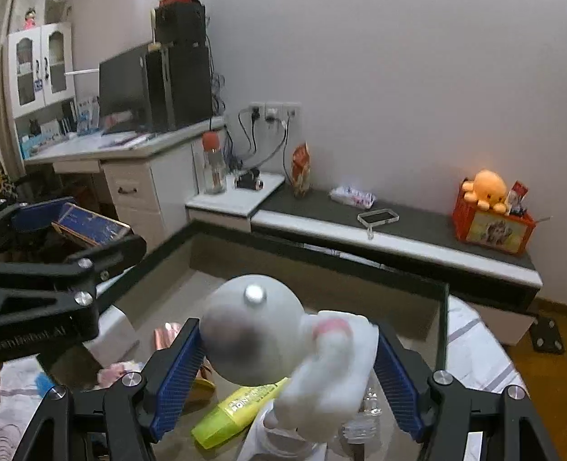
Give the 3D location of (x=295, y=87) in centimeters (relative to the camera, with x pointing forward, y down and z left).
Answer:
(108.7, -61.2, -5.2)

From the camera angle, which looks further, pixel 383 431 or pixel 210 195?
pixel 210 195

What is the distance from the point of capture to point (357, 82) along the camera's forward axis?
3.228 ft

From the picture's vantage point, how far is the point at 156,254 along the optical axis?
0.870ft

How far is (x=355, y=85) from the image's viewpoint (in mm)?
994

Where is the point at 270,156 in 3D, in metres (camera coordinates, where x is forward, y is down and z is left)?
(1.281, -0.349, 0.060)

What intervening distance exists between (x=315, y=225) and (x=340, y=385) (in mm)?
923

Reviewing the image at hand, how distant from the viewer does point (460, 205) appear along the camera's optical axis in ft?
3.130

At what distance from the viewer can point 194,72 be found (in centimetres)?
101.3

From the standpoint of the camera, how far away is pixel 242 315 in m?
0.096

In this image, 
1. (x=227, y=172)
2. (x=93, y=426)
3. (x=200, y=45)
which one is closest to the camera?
(x=93, y=426)

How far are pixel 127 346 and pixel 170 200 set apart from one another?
2.942 ft

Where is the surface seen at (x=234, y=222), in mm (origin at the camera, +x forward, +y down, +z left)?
(1055, -30, 187)

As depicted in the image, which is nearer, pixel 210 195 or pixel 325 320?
pixel 325 320

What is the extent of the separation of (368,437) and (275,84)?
1245 millimetres

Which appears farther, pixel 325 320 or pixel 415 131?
pixel 415 131

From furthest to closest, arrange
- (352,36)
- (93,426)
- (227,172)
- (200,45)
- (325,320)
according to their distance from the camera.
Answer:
1. (227,172)
2. (200,45)
3. (352,36)
4. (325,320)
5. (93,426)

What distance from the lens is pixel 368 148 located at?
1.108m

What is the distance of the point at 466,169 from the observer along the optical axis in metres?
0.973

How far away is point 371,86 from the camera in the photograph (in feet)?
3.189

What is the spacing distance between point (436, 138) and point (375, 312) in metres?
1.009

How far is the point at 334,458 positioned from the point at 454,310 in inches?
7.89

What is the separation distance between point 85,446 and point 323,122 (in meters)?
1.220
